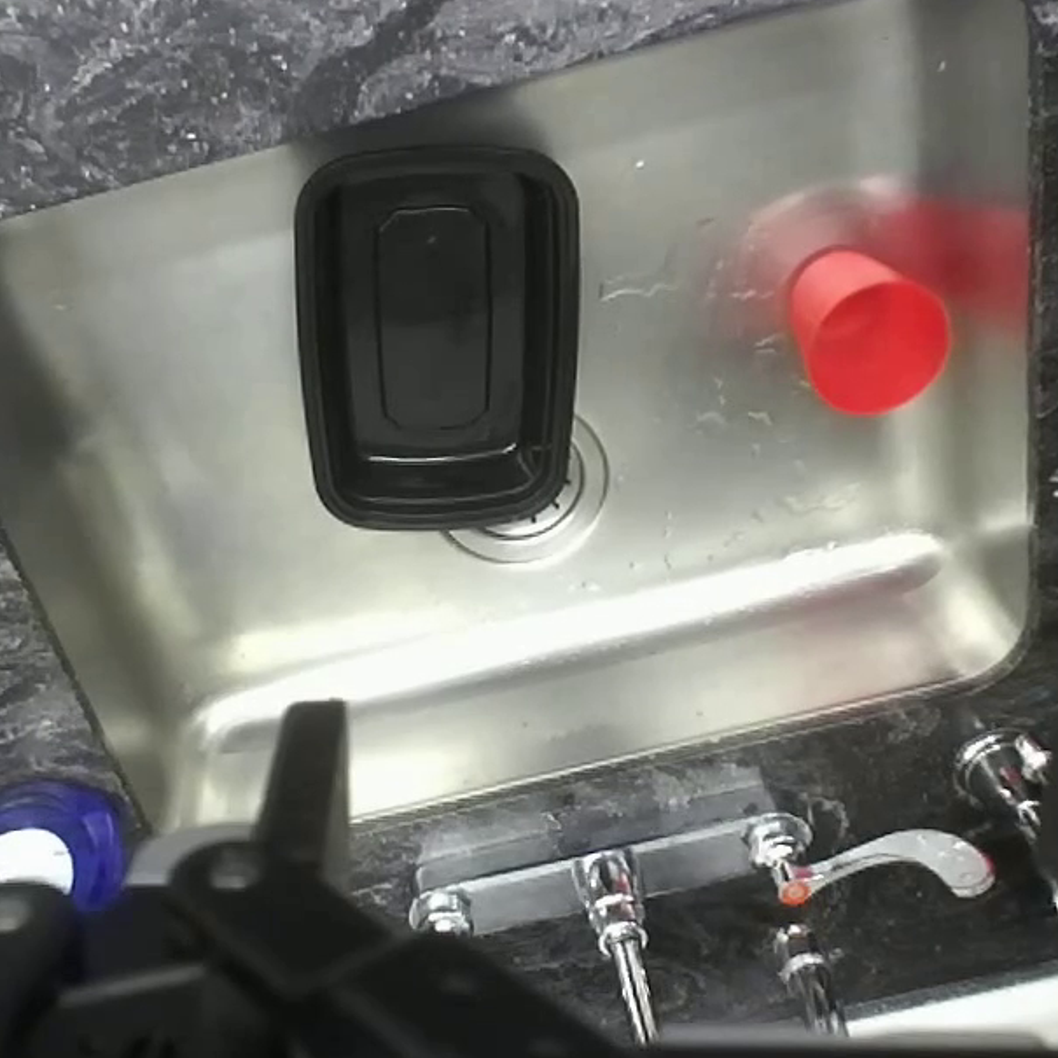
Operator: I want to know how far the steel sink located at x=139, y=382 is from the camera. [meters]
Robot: Estimated at 0.760 meters.
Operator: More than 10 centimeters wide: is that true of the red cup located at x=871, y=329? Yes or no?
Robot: No
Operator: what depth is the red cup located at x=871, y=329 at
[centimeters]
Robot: Looks like 67.5 centimeters.
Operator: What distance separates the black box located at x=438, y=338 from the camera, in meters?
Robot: I'd estimate 0.756 meters.
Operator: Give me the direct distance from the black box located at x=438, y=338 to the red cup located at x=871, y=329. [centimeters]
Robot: Best guess: 24.4 centimeters.
